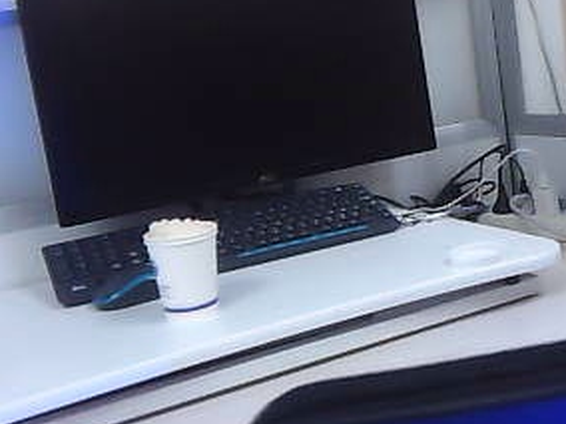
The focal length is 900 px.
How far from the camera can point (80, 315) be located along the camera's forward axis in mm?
1005

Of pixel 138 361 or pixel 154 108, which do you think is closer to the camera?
pixel 138 361

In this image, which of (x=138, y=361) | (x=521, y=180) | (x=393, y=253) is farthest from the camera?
(x=521, y=180)

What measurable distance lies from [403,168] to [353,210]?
9.74 inches

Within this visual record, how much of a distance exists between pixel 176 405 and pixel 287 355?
0.110m

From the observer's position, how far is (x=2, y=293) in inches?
45.79

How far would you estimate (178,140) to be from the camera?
1.195 metres

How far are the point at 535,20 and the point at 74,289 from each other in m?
0.818

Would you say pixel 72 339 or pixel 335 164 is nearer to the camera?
pixel 72 339

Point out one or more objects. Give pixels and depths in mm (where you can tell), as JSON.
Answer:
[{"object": "screen", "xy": [230, 68], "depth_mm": 1206}, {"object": "paper cup", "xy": [184, 263], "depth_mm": 930}, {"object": "white board", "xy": [2, 357], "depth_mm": 912}, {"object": "keyboard", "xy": [230, 233]}]

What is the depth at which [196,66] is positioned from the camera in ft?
3.906

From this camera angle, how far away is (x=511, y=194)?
1358 millimetres

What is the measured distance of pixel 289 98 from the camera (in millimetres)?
1241

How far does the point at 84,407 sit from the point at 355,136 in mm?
601

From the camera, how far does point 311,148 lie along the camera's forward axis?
4.137 ft

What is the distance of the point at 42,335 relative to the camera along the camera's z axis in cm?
96.0

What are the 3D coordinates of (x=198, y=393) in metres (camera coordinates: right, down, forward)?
(-0.074, 0.162, 0.842)

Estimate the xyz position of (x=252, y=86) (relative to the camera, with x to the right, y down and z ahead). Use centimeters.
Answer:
(-4.2, -16.9, 122.0)
